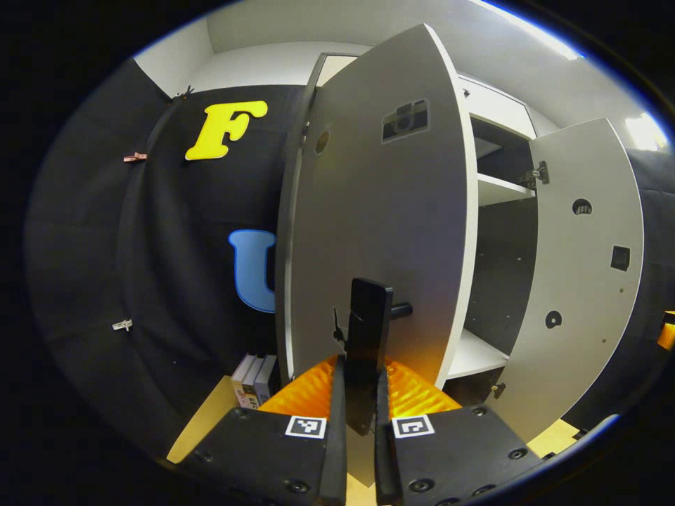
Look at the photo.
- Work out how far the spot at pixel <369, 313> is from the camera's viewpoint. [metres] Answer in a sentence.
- Measured from the camera, the spot at pixel <369, 313> is 0.099 metres away.
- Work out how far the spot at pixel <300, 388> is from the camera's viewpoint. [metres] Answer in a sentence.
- Measured from the camera, the spot at pixel <300, 388> is 0.086 metres away.
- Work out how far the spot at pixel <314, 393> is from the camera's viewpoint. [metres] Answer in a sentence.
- Measured from the camera, the spot at pixel <314, 393> is 0.081 metres away.
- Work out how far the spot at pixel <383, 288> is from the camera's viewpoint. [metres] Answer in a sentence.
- Measured from the camera, the spot at pixel <383, 288> is 0.094 metres away.
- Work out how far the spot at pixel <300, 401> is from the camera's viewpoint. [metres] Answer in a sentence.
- Measured from the camera, the spot at pixel <300, 401> is 0.073 metres away.
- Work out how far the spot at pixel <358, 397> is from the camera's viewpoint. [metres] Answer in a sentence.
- Measured from the camera, the spot at pixel <358, 397> is 0.099 metres away.
